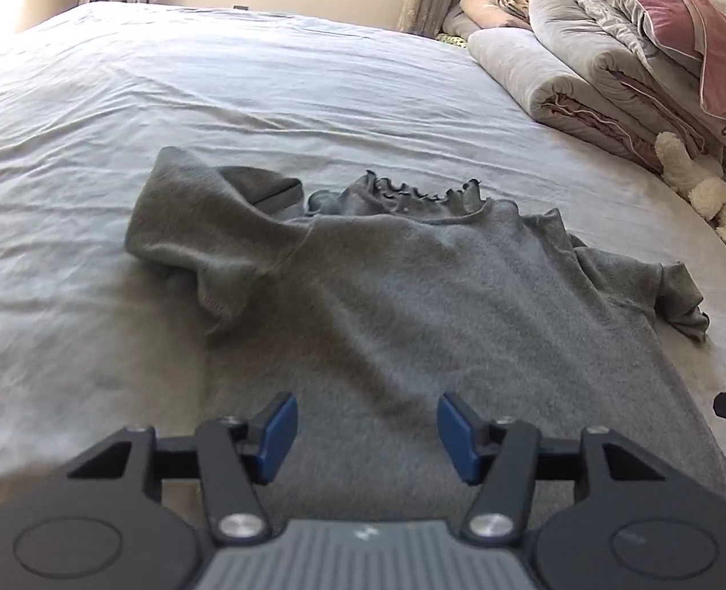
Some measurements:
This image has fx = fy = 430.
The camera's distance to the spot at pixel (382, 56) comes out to 90.4 centimetres.
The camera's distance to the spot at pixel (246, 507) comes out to 6.5 centimetres.
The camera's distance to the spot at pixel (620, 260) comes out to 36.9 centimetres.
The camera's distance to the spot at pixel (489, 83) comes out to 96.9 centimetres.
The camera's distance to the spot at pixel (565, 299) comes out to 34.8 centimetres.
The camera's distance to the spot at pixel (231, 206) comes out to 25.9 centimetres.
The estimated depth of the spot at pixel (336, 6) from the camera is 205.1 centimetres.
